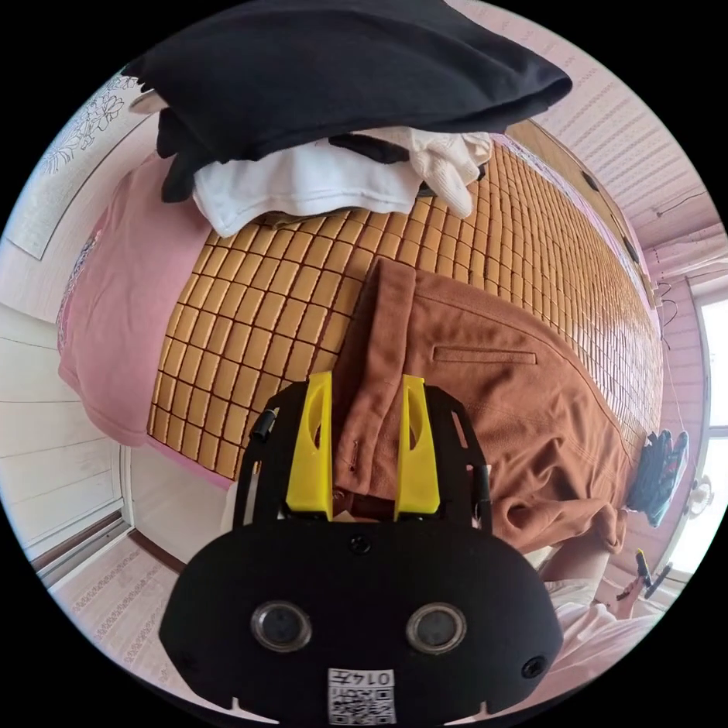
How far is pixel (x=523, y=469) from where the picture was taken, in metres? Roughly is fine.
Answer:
0.20 m
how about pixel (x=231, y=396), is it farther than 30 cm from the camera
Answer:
no
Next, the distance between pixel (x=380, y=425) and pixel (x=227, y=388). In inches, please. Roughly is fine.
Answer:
6 in
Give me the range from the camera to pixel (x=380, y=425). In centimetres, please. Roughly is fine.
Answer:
18 cm
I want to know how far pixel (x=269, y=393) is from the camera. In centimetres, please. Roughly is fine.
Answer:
19 cm
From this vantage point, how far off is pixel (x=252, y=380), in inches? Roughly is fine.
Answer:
7 in
